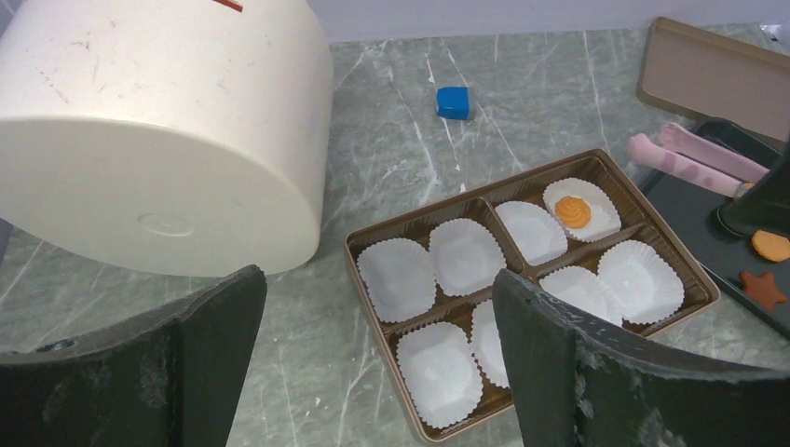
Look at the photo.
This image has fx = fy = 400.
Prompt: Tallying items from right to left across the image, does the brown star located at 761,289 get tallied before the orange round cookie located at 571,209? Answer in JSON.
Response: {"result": "yes"}

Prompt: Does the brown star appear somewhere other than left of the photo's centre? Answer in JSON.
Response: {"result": "yes"}

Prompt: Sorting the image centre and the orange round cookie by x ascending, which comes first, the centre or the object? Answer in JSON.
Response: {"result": "the centre"}

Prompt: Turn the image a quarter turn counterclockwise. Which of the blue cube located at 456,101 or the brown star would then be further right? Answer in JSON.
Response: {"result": "the brown star"}

